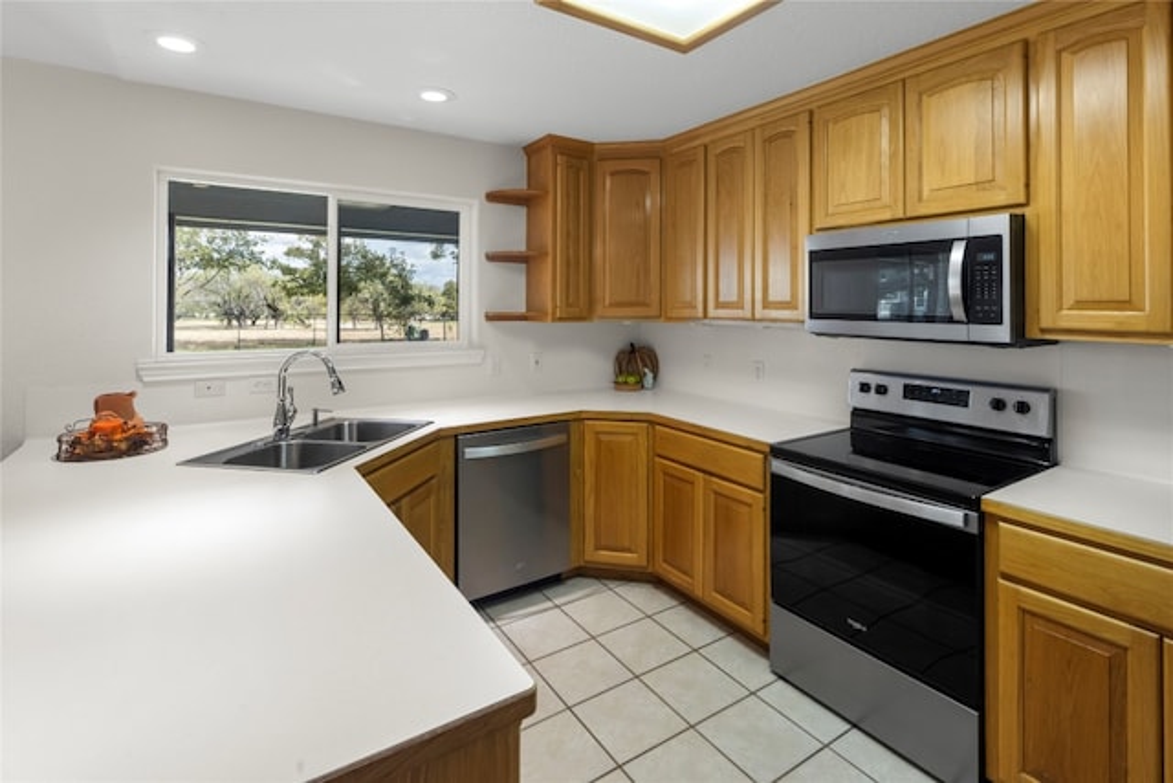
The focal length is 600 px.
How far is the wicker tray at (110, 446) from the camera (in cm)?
202.5
